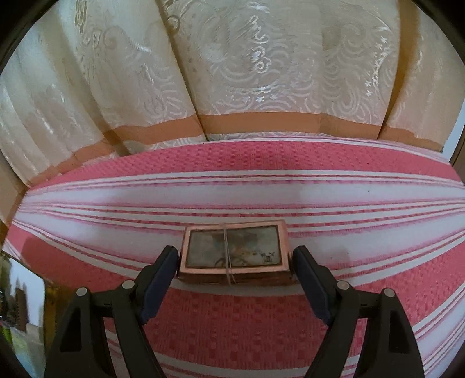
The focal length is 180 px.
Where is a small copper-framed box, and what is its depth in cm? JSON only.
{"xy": [259, 251], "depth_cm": 10.4}
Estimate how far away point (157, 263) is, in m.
0.087
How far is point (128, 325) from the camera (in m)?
0.045
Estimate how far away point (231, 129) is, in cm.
25.2
